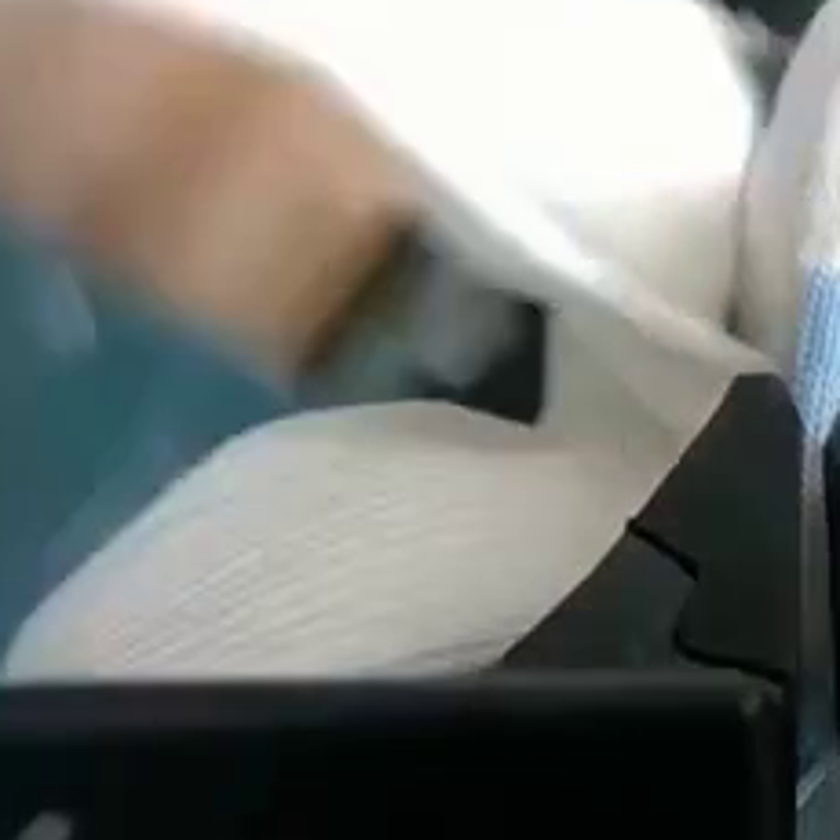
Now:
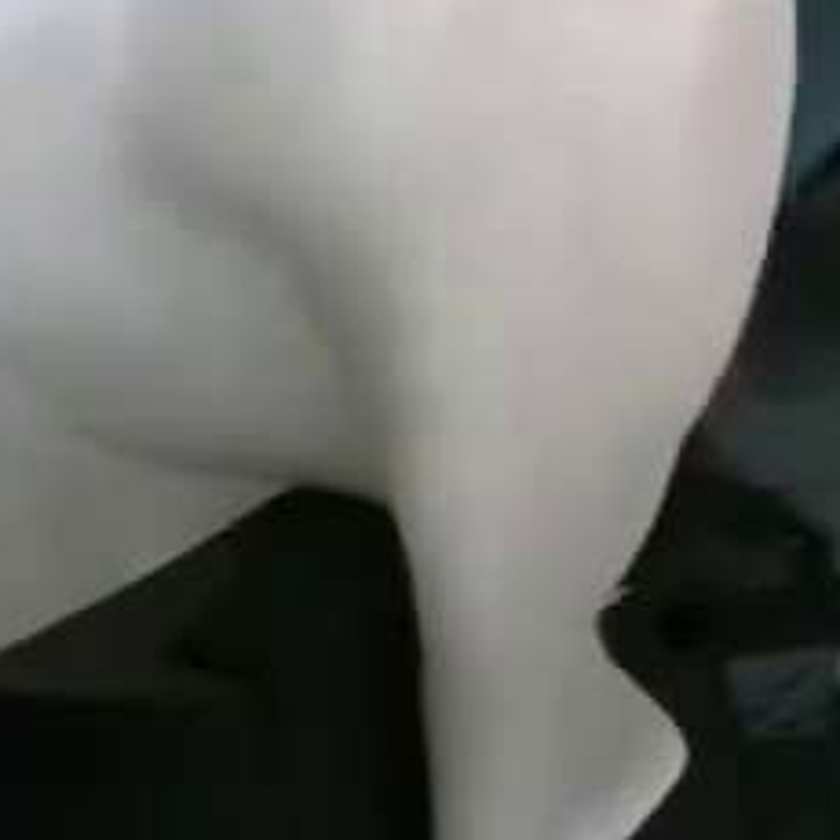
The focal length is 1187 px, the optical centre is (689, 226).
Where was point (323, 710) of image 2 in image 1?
on the gripper
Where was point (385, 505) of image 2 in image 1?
on the gripper
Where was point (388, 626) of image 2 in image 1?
on the gripper
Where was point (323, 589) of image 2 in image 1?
on the gripper
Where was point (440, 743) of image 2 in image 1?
on the gripper
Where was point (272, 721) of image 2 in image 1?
on the gripper
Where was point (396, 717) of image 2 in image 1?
on the gripper
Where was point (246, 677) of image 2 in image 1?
on the gripper
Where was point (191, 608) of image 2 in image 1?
on the gripper
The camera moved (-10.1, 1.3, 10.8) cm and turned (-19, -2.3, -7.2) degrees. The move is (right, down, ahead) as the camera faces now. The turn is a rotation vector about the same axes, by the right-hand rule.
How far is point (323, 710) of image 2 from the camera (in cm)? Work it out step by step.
Same point in image 1: it moves with the camera, so can't triangulate
Estimated depth: about 6.6 cm
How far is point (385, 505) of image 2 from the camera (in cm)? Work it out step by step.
Same point in image 1: it moves with the camera, so can't triangulate
Estimated depth: about 8.1 cm
